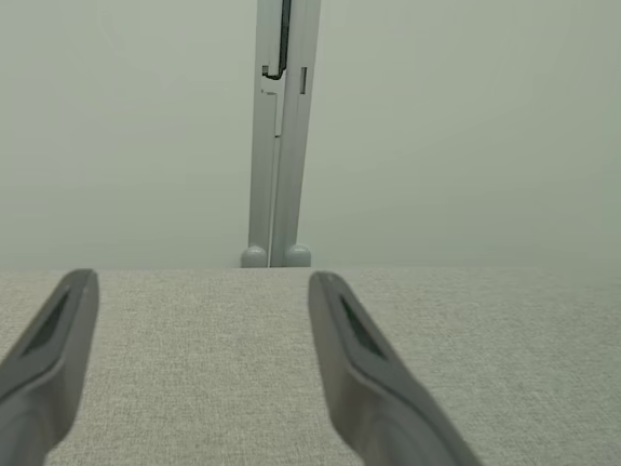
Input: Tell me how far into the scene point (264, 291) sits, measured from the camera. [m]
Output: approximately 0.435 m
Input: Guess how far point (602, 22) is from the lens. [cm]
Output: approximately 80.7 cm
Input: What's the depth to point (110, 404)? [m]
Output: approximately 0.284 m
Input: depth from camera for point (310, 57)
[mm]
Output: approximately 727 mm
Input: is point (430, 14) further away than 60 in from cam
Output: nope
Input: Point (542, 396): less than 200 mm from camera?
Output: nope
